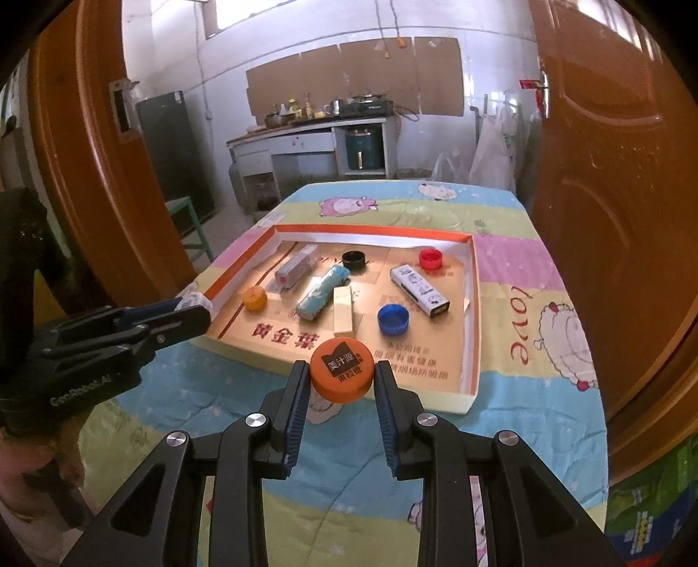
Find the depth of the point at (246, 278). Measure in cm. 35.5 centimetres
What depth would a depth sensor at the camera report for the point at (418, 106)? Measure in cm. 157.1 centimetres
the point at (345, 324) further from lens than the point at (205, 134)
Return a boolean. false
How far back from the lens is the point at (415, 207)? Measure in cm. 46.8 centimetres
